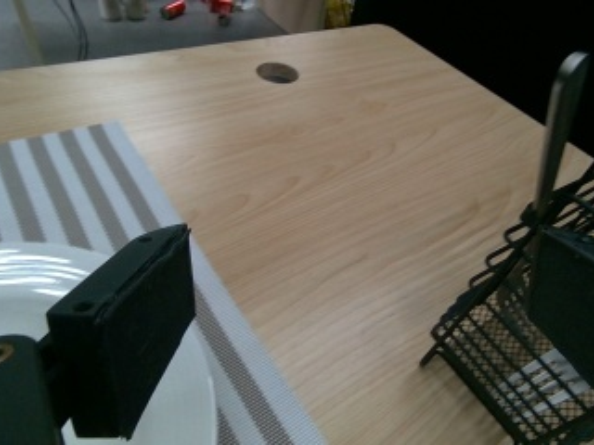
Compute the norm of the vector from the spot at (429,123) to the spot at (240,180). Report lengths in inches. Round it. Return JSON.
Answer:
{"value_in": 9}
Quick one: depth of the spot at (203,173)? Report lengths in inches. Round it. Return JSON.
Answer:
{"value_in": 13}
What distance is there between the spot at (301,317) and the spot at (439,115)? Report lengths in inches. Round it. Return JSON.
Answer:
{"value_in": 12}
Any idea how far the spot at (327,108) is from the spot at (440,97)? Report lengths in inches. Round it. Return JSON.
Answer:
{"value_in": 6}
As seen in the photo, which lies farther from the camera: the spot at (240,180) or the spot at (440,97)? Return JSON.
Answer:
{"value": "spot at (440,97)"}
what depth is the spot at (327,108) at
Report lengths in inches. Round it. Return JSON.
Answer:
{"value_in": 17}
distance camera the spot at (301,317)
Report lengths in inches. Round it. Return JSON.
Answer:
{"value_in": 10}
Report the depth value at the spot at (429,123). Report lengths in inches. Round it. Return JSON.
Answer:
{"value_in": 17}
